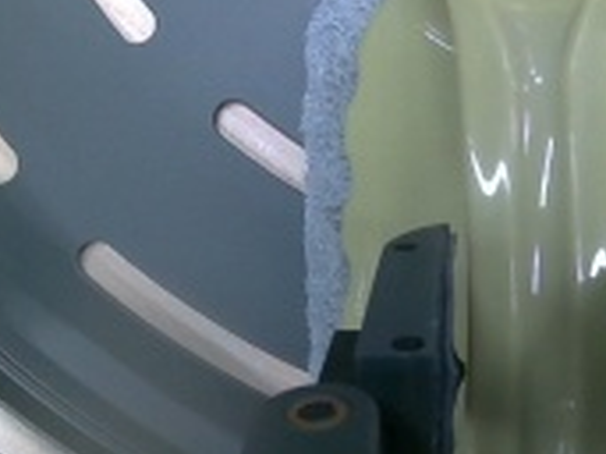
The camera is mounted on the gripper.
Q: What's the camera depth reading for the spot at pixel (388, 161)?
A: 115 mm
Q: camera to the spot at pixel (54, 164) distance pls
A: 174 mm
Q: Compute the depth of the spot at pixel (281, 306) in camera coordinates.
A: 165 mm
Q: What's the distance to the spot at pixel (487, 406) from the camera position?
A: 91 mm
